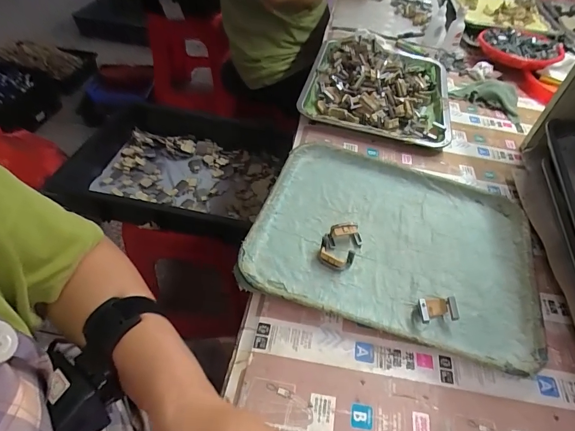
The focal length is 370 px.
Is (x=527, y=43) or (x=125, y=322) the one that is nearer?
(x=125, y=322)

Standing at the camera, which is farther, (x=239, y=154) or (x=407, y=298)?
(x=239, y=154)

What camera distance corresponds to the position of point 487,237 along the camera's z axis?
466 mm

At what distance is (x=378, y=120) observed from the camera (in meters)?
0.588

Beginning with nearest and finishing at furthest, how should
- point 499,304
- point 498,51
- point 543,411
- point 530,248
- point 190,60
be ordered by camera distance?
point 543,411 < point 499,304 < point 530,248 < point 498,51 < point 190,60

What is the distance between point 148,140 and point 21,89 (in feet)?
3.701

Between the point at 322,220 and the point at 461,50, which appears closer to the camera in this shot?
the point at 322,220

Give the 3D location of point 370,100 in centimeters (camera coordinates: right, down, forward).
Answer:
(14.3, -19.7, 61.8)

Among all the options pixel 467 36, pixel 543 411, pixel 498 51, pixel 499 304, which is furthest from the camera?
pixel 467 36

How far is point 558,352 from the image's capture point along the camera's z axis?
14.97 inches

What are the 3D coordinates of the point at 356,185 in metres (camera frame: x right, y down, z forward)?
(0.101, -0.043, 0.520)

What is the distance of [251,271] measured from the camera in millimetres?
407

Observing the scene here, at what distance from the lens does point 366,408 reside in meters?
0.336

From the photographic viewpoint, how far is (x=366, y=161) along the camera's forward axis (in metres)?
0.527

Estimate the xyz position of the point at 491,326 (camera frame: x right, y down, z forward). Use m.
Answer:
(0.227, 0.124, 0.392)

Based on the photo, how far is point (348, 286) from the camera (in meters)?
0.416

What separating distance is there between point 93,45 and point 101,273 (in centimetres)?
241.8

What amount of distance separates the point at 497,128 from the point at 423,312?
17.73 inches

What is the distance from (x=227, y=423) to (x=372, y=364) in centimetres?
20.8

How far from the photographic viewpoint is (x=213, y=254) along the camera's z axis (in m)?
0.787

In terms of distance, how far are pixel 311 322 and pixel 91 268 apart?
214 mm

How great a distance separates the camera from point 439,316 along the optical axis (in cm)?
39.5

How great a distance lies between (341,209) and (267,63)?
0.717 meters
